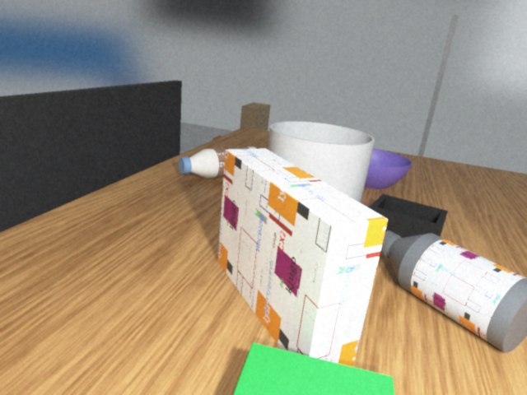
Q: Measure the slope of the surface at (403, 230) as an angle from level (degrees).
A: 90°
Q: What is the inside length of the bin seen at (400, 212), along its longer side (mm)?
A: 83 mm
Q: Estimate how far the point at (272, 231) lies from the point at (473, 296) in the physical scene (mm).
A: 195 mm
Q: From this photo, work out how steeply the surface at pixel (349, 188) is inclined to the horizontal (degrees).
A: 89°
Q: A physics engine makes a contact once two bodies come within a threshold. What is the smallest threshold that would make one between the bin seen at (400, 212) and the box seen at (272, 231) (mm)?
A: 196 mm
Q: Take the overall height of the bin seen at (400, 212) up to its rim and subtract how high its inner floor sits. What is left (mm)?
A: 29 mm
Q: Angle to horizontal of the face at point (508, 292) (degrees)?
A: 37°
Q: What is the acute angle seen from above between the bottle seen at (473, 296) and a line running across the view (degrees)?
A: 56°
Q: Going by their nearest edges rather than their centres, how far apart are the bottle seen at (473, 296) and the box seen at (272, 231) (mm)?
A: 110 mm
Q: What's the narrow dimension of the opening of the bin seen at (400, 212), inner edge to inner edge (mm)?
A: 60 mm
